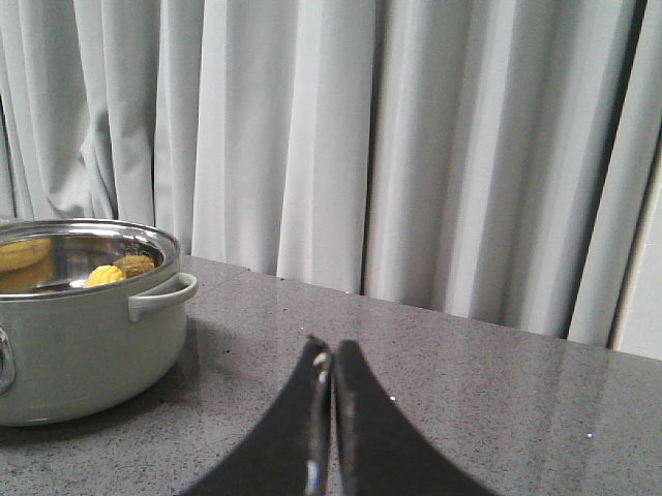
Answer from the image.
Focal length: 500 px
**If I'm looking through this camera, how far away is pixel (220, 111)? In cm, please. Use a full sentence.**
The distance between the lens and pixel (220, 111) is 81.4 cm.

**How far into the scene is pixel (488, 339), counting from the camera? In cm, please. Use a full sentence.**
Seen from the camera, pixel (488, 339) lies at a depth of 69.1 cm.

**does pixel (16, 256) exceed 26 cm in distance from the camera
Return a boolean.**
True

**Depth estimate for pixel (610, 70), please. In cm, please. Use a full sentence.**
The depth of pixel (610, 70) is 61.2 cm.

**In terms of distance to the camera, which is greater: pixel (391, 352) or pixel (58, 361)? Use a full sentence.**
Seen from the camera, of pixel (391, 352) and pixel (58, 361) the further one is pixel (391, 352).

